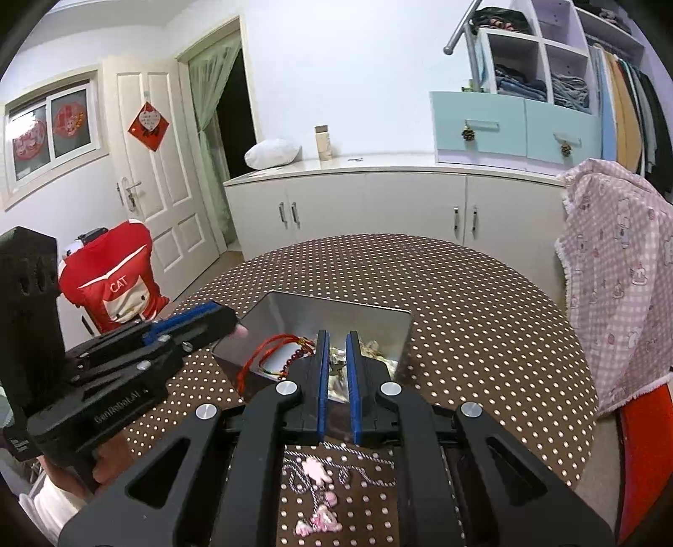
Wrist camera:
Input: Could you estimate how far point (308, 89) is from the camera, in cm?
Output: Somewhere near 122.3 centimeters.
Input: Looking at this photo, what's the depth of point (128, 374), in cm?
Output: I'd say 7.4 centimeters.
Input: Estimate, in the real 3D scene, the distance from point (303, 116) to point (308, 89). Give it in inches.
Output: ~6.9 inches
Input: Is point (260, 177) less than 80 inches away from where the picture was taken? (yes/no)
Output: yes
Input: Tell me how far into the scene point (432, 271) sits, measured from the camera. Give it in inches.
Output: About 14.4 inches from the camera.
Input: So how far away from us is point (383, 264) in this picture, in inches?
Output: About 15.9 inches from the camera.
